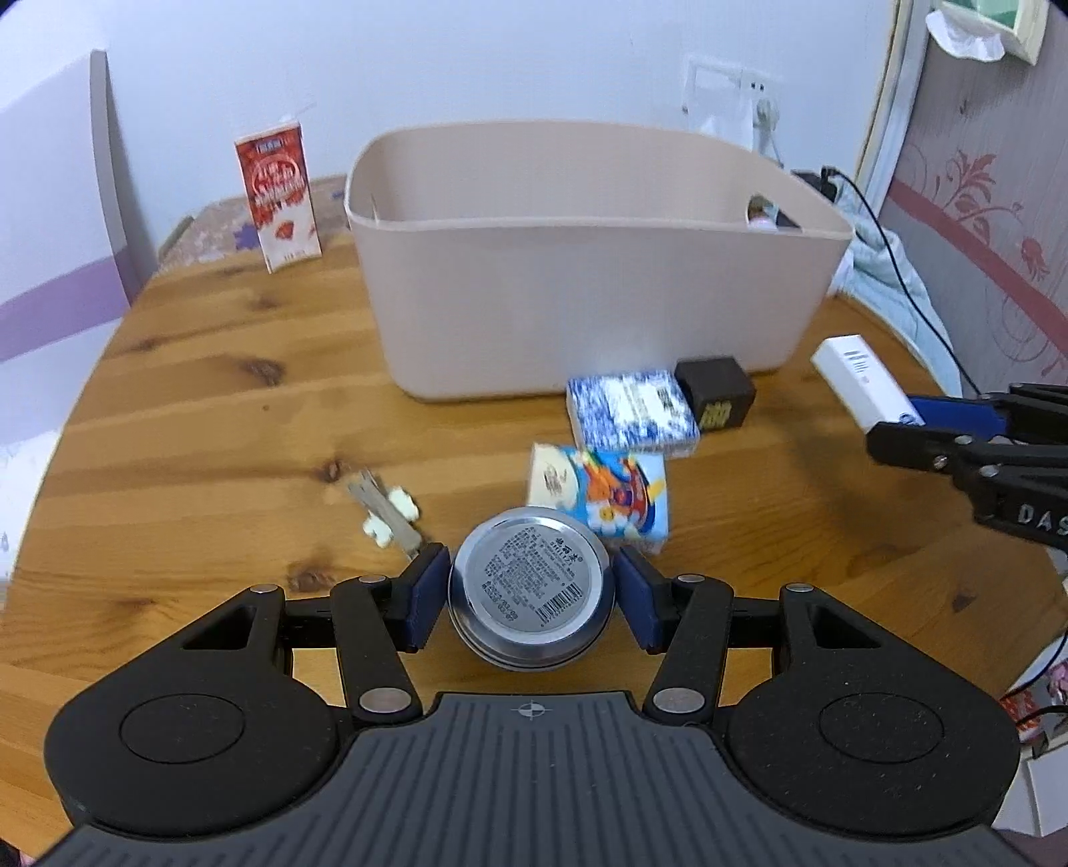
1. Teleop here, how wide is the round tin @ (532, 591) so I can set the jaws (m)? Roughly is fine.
0.05 metres
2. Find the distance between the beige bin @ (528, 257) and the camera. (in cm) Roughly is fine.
20 centimetres
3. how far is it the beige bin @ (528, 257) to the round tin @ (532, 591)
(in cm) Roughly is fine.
14 centimetres
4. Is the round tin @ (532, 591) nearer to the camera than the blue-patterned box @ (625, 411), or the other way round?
The round tin
